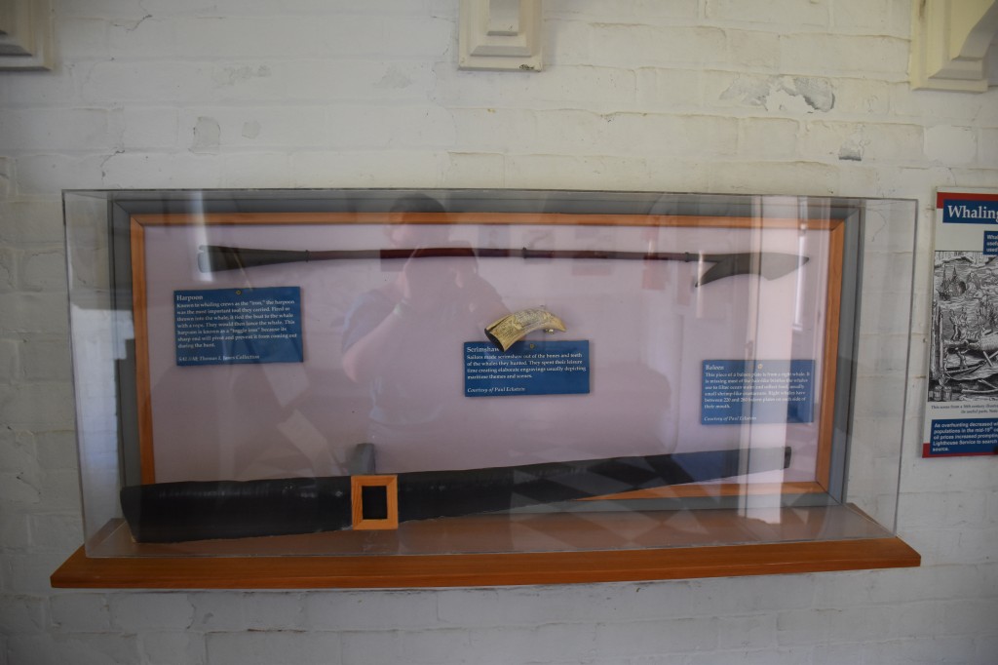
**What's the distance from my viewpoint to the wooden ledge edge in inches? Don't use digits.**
thirty-five inches

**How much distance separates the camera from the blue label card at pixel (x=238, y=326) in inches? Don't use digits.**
thirty-eight inches

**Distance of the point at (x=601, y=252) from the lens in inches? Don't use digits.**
thirty-nine inches

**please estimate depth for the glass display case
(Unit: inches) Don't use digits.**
thirty-nine inches

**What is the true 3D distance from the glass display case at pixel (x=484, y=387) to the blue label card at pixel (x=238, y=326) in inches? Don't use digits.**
sixteen inches

